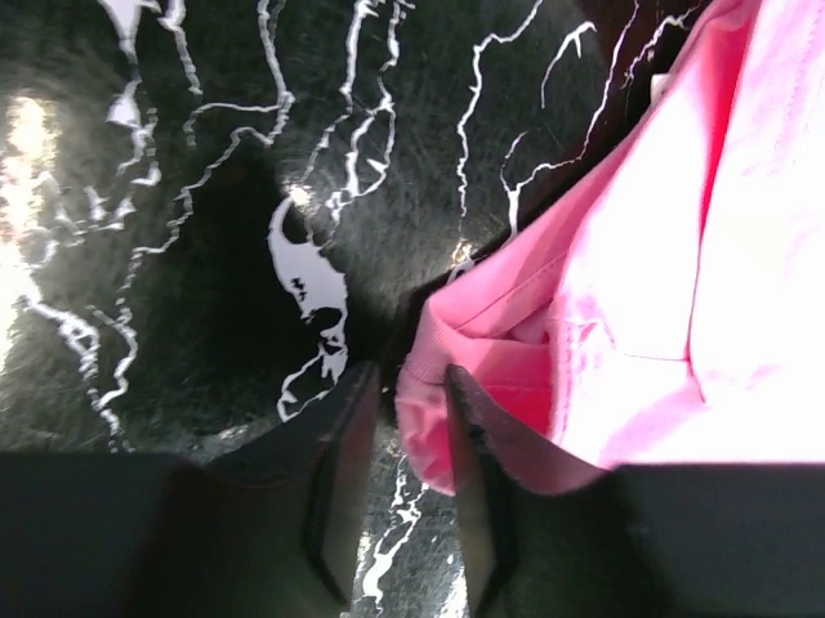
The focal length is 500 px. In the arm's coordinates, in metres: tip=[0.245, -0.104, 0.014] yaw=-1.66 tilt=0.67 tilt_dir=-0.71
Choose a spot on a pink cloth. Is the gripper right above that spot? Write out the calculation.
Pink cloth: pixel (646, 325)
Spot straight below the gripper: (407, 378)
Gap right in the image ≈ 0.087 m
Gap up in the image ≈ 0.008 m
Image right, in the arm's axes = (cos(yaw), sin(yaw)) = (cos(-1.66), sin(-1.66)) = (-0.089, -0.996)
Image up, in the arm's axes = (-sin(yaw), cos(yaw)) = (0.996, -0.089)
Move = gap right × image right + gap up × image up = 0.087 × (-0.089, -0.996) + 0.008 × (0.996, -0.089) = (0.000, -0.087) m
Goal = tip + move = (0.245, -0.104) + (0.000, -0.087) = (0.245, -0.191) m
Length of the move = √(0.000² + (-0.087)²) = 0.087 m
Lined up (within 0.02 m)? 0.087 ≥ 0.02, so no
